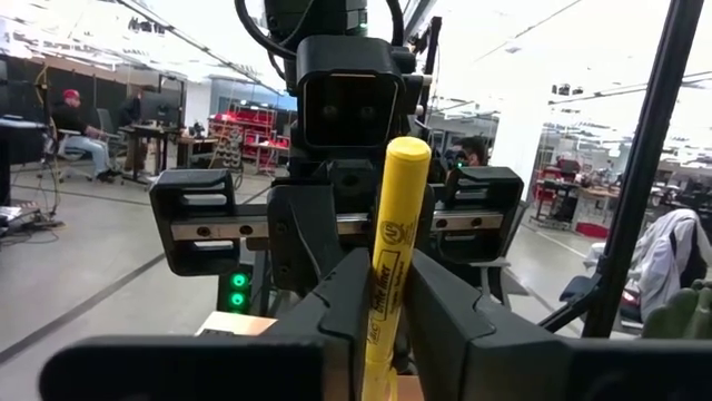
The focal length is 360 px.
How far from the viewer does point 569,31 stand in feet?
14.687

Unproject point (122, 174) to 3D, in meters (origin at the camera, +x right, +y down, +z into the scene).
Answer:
(-3.701, -0.461, 5.616)

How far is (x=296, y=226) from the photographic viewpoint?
0.173 m

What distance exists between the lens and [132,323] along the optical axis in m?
2.227

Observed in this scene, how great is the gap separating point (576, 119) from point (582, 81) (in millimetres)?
507

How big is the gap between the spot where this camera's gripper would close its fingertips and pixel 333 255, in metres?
0.056

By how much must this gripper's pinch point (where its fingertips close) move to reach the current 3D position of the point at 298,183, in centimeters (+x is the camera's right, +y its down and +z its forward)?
(-4.1, -3.0, 7.8)

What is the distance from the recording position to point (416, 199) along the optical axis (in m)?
0.082

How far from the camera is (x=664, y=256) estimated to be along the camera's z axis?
2070mm

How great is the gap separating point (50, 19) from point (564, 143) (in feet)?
23.571

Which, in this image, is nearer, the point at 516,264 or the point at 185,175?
the point at 185,175

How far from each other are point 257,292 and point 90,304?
1.413 meters

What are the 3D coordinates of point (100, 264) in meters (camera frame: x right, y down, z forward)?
(-2.143, 0.505, 2.966)

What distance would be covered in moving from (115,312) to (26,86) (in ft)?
9.504

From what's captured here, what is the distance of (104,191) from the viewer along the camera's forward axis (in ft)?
16.990

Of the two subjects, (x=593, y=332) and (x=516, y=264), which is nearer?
(x=593, y=332)

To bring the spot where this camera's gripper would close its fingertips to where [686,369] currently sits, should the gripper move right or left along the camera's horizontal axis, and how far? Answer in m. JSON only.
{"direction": "right", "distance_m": 0.024}

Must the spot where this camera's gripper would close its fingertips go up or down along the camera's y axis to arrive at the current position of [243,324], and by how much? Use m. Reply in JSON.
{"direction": "down", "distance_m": 0.248}

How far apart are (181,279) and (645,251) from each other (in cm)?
333.2

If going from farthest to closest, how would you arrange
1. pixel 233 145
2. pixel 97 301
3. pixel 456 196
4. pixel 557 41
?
pixel 233 145
pixel 557 41
pixel 97 301
pixel 456 196

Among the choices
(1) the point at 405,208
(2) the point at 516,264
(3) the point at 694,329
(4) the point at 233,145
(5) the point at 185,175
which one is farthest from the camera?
(4) the point at 233,145

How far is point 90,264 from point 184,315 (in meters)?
1.200

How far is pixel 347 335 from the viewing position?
0.195ft

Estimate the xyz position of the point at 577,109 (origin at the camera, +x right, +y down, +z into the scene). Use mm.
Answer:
(3044, -1302, 4959)

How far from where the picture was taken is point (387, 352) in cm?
10.4

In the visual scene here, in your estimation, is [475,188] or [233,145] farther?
[233,145]

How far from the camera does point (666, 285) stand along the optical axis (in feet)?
6.845
